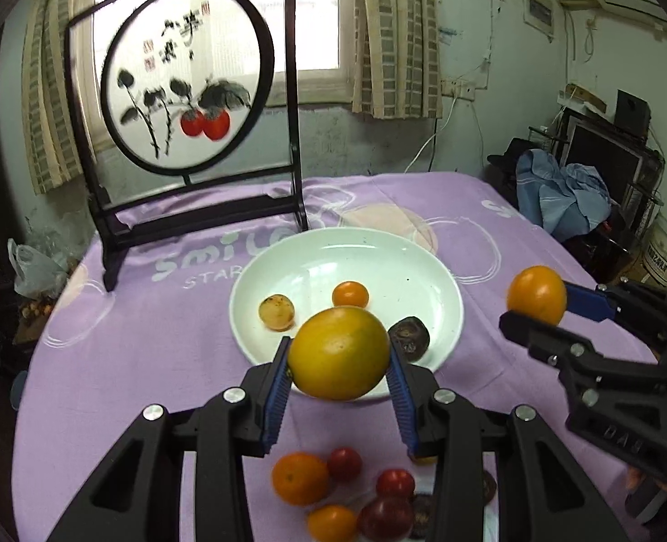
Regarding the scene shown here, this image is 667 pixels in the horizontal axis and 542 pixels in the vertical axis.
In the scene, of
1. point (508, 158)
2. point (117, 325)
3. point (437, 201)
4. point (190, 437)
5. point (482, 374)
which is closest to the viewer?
point (190, 437)

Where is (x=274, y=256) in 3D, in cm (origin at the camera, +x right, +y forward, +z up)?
(-7.6, 35.5, 1.9)

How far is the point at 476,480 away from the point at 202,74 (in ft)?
1.361

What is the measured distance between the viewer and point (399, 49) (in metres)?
0.632

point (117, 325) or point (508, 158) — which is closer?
point (117, 325)

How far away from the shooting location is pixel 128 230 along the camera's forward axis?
0.376 m

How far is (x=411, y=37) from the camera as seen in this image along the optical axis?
0.631 m

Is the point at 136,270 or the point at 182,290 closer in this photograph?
the point at 182,290

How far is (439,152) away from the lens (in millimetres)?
1062

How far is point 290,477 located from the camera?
0.154 meters

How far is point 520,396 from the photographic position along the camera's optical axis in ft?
0.705

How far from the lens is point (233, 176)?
14.82 inches

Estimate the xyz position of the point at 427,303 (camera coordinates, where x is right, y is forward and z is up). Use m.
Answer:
(0.111, 0.315, -0.038)

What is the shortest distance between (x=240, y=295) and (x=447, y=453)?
280 millimetres

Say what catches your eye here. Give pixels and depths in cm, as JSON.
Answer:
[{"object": "white plate", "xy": [384, 261], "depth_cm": 37.1}, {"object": "framed round painting", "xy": [187, 80], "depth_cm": 26.3}, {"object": "yellow loquat", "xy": [276, 312], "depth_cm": 27.3}]

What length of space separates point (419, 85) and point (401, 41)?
0.568ft

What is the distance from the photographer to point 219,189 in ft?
1.786

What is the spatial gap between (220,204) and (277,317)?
237 mm
